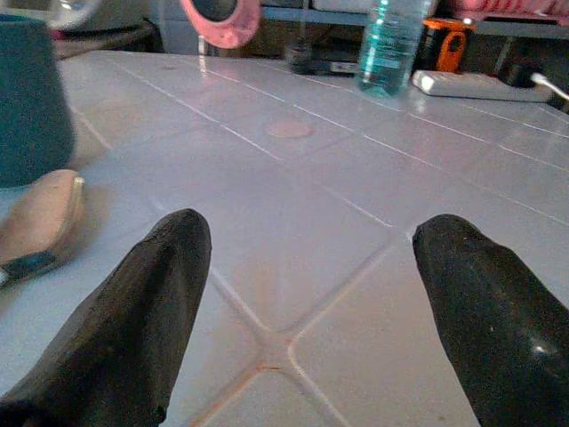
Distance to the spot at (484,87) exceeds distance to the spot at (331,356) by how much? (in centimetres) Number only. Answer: 34.9
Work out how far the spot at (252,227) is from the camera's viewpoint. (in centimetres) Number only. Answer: 21.3
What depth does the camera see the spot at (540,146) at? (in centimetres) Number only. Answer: 36.0
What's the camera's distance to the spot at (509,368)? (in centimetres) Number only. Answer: 6.2
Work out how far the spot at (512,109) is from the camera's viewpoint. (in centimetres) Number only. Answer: 46.2
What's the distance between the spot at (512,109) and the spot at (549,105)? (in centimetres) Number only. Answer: 6.7
